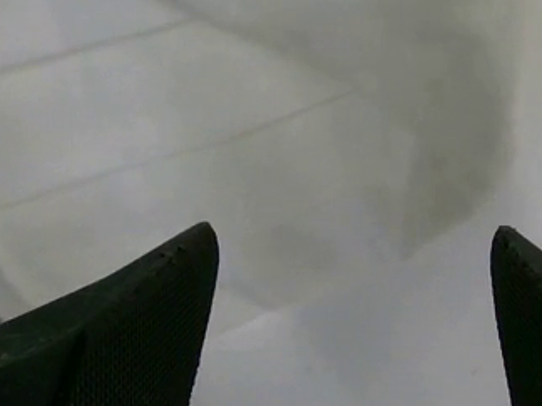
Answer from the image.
The point at x=56, y=40 vs the point at x=173, y=366: is the first one nearer the camera? Format: JSON
=> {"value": false}
From this vantage point, how far off is the point at x=295, y=2? Use cm. Format: JSON
=> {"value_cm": 24.9}
For the point at x=99, y=124 and the point at x=337, y=358, which is farther from the camera? Format: JSON
=> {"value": "point at x=337, y=358"}
Quick check: how far is the point at x=99, y=124 from the point at x=337, y=358? Use cm. Format: JSON
=> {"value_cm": 16.7}
quick q: the point at x=198, y=341 under 25 centimetres from the cam? Format: JSON
=> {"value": true}
Distance from the point at x=198, y=341 to the point at x=56, y=40? Use cm. Format: JSON
=> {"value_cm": 17.2}
Checking: how far is the point at x=27, y=71 from my camera right now? Use cm. Format: JSON
=> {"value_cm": 27.4}
